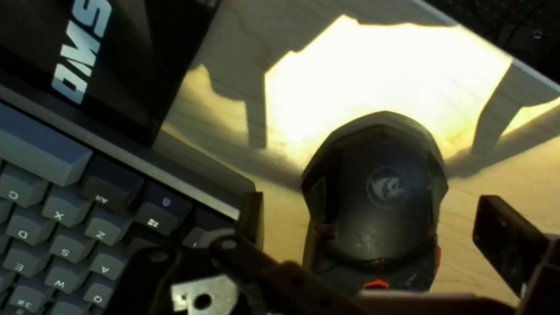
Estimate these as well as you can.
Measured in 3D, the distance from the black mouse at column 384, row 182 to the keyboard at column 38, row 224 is 15.2 centimeters.
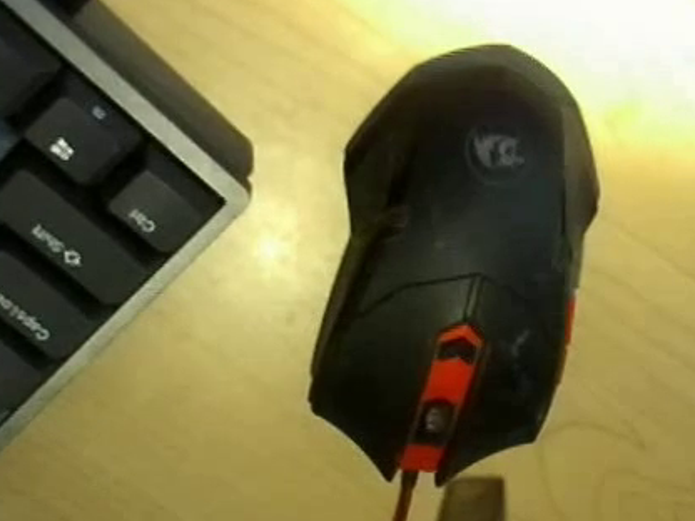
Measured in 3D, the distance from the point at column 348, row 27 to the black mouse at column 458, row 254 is 6.8 centimeters.
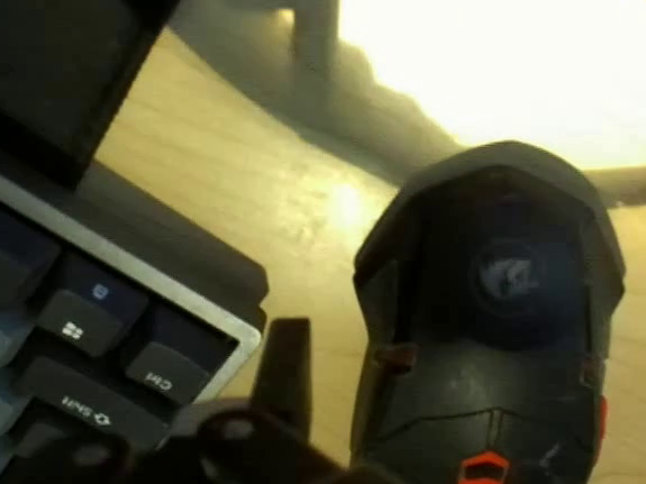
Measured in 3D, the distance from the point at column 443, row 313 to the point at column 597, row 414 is 4.8 centimeters.
